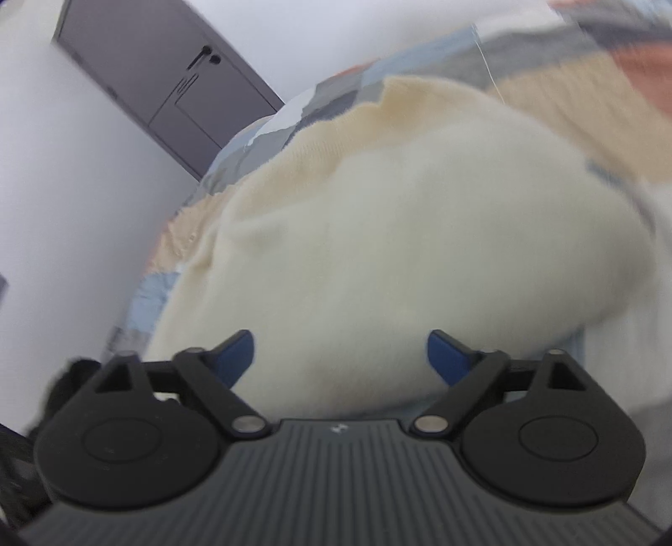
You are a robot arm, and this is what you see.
Question: Along the viewing direction, how far away is point column 92, row 274?
[1] 1.295 metres
[2] 1.965 metres
[3] 2.982 metres
[4] 4.526 metres
Answer: [1] 1.295 metres

Question: the depth at point column 199, row 103?
[1] 3.641 metres
[2] 5.923 metres
[3] 2.238 metres
[4] 1.376 metres
Answer: [4] 1.376 metres

Question: Point column 570, row 273: more than 0.06 metres from the lens or not?
[1] Yes
[2] No
Answer: [1] Yes

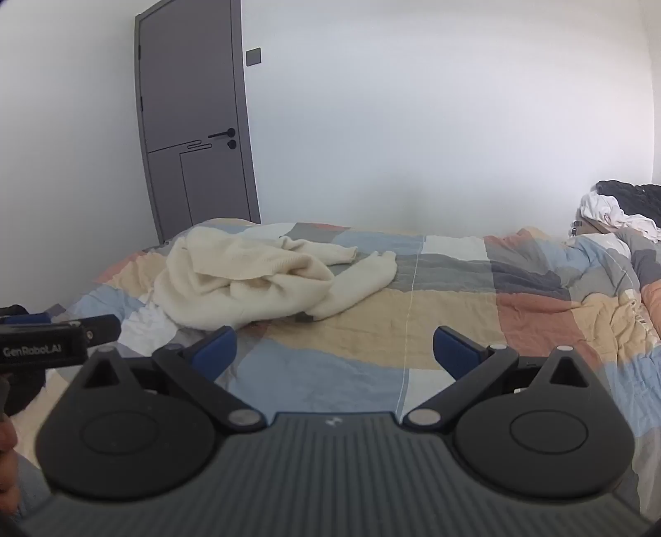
Question: Along the viewing direction, how far away is point column 457, row 307?
[1] 0.507 metres
[2] 0.179 metres
[3] 0.301 metres
[4] 0.855 metres
Answer: [1] 0.507 metres

Question: the depth at point column 422, row 116?
[1] 1.200 metres
[2] 2.432 metres
[3] 4.930 metres
Answer: [1] 1.200 metres

Question: Point column 389, row 158: more than 0.8 metres from the lens or not?
[1] Yes
[2] No
Answer: [1] Yes

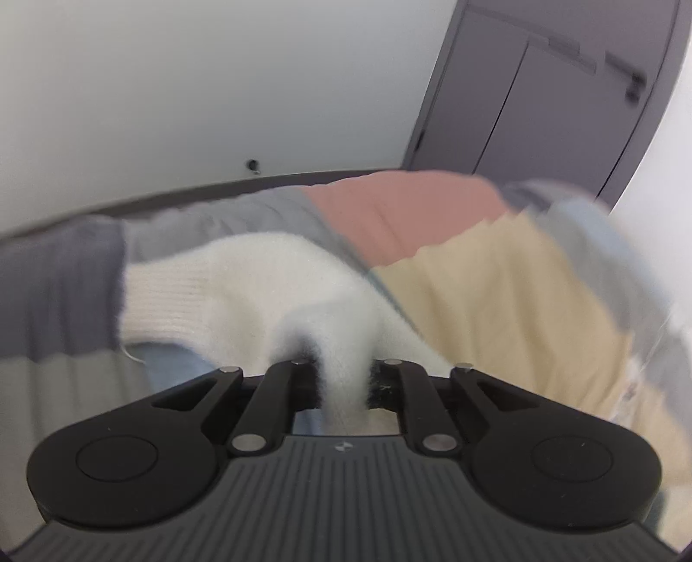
Question: Along the viewing direction, how far away is point column 291, row 95?
[1] 0.955 metres
[2] 1.711 metres
Answer: [1] 0.955 metres

Question: the depth at point column 580, row 49?
[1] 2.868 metres
[2] 0.283 metres
[3] 1.326 metres
[4] 0.613 metres
Answer: [4] 0.613 metres

Question: Point column 389, row 161: more than 0.7 metres from the lens or not?
[1] No
[2] Yes
Answer: [2] Yes

